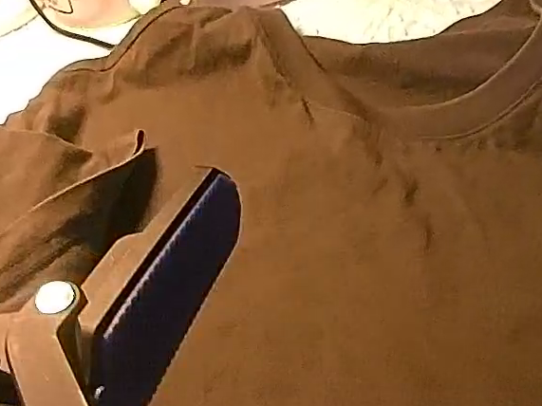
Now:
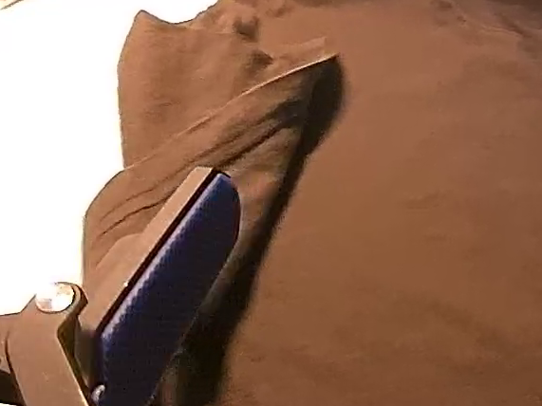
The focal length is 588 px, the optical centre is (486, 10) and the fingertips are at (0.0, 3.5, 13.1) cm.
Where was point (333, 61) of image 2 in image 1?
[144, 160]
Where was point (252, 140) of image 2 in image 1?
[38, 262]
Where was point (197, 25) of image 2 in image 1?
[14, 123]
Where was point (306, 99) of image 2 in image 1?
[103, 210]
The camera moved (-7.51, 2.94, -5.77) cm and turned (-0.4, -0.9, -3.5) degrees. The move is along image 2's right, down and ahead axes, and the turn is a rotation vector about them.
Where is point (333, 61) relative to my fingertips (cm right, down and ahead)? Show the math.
Same point in image 1: (144, 160)
Lens distortion: too large to triangulate
Depth ≈ 29.0 cm
Right of the camera ≈ -7.7 cm
Down from the camera ≈ 2.6 cm
From the fingertips = (right, down, depth) - fingertips = (-7.7, 2.6, 29.0) - (0.0, 3.5, 13.1) = (-7.7, -0.9, 15.9) cm
If I closed now, would that point be between the fingertips? no
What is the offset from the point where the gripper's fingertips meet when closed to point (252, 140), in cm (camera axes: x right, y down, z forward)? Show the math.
Same point in image 1: (38, 262)
Lens distortion: too large to triangulate
Depth ≈ 21.6 cm
Right of the camera ≈ -9.3 cm
Down from the camera ≈ 5.2 cm
From the fingertips = (right, down, depth) - fingertips = (-9.3, 5.2, 21.6) - (0.0, 3.5, 13.1) = (-9.3, 1.7, 8.5) cm
If I closed now, would that point be between the fingertips? no
